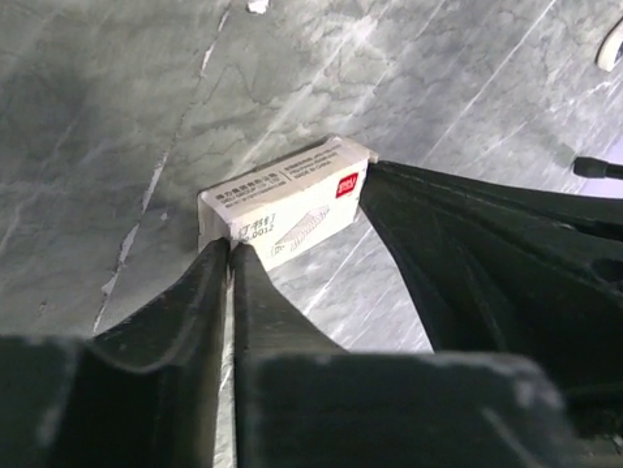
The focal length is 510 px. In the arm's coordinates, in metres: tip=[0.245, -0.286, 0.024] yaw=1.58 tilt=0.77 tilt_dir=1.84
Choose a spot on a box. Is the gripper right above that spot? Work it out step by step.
Box: at (292, 204)
Where the gripper would land: (206, 230)
Offset right in the image ≈ 0.019 m
Offset up in the image ≈ 0.011 m
Image right, in the arm's axes = (cos(yaw), sin(yaw)) = (cos(1.58), sin(1.58)) = (-0.009, 1.000)
Image up, in the arm's axes = (-sin(yaw), cos(yaw)) = (-1.000, -0.009)
Move = offset right * image right + offset up * image up = 0.019 * (-0.009, 1.000) + 0.011 * (-1.000, -0.009) = (-0.011, 0.019) m
New position = tip + move = (0.245, -0.286) + (-0.011, 0.019) = (0.234, -0.267) m
Distance to move = sqrt((-0.011)^2 + 0.019^2) = 0.022 m
Lined up (within 0.02 m)? 0.022 >= 0.02, so no
